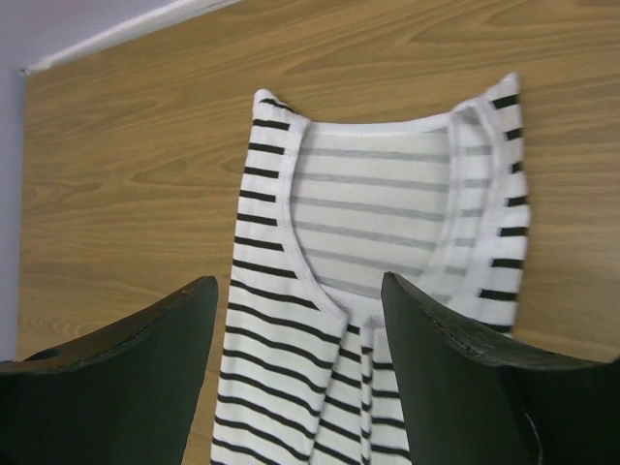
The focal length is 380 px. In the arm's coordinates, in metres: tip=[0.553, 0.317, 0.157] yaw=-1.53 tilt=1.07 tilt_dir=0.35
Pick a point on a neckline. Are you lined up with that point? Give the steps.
Neckline: at (378, 203)
Going straight down, the gripper lands at: (386, 281)
Error right in the picture ≈ -0.003 m
Error up in the picture ≈ 0.049 m
Picture right, in the arm's axes = (cos(yaw), sin(yaw)) = (cos(-1.53), sin(-1.53)) = (0.041, -0.999)
Picture up, in the arm's axes = (-sin(yaw), cos(yaw)) = (0.999, 0.041)
Move = error right × picture right + error up × picture up = -0.003 × (0.041, -0.999) + 0.049 × (0.999, 0.041) = (0.049, 0.005) m
New position = tip + move = (0.553, 0.317) + (0.049, 0.005) = (0.602, 0.322) m
Distance to move = √(0.049² + 0.005²) = 0.049 m
Lined up (within 0.02 m)? 0.049 ≥ 0.02, so no
